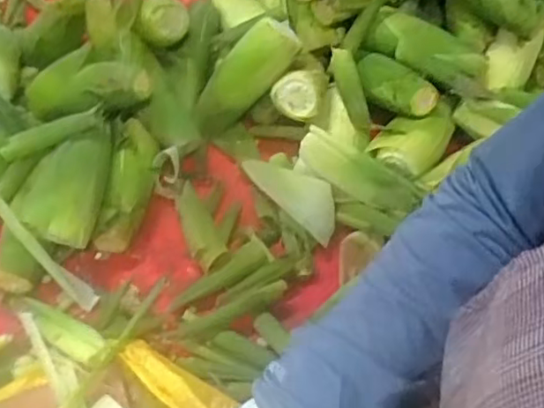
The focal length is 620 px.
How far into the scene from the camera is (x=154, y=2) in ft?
2.64

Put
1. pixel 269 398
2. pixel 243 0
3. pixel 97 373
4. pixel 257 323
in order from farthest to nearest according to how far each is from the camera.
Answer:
pixel 243 0, pixel 257 323, pixel 97 373, pixel 269 398

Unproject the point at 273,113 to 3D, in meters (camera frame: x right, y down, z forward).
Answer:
(0.002, -0.129, 0.883)

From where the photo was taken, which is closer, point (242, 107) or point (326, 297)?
point (326, 297)

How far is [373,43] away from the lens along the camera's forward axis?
88.1cm

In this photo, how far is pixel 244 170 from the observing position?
0.85 m

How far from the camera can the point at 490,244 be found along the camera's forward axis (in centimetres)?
38.8

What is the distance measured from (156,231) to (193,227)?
3.13 inches

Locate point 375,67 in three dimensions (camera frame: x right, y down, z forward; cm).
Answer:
(14.4, -19.1, 87.4)

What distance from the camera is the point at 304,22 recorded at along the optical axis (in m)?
0.88

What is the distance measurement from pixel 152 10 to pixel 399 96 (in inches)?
13.66

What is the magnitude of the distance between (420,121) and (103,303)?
1.519 feet

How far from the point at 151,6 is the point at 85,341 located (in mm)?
436

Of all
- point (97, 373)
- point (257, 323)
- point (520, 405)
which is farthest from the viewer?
point (257, 323)

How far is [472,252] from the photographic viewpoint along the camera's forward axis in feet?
1.27

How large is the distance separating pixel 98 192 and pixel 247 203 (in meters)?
0.21

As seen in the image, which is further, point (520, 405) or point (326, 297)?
point (326, 297)

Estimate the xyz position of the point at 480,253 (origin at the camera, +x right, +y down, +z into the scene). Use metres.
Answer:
(0.126, 0.030, 0.386)

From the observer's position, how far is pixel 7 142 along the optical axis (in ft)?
2.37

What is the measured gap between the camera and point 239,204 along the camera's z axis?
842 millimetres

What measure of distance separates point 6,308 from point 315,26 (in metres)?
0.56

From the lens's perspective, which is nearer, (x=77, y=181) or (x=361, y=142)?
(x=77, y=181)

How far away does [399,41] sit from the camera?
2.866ft
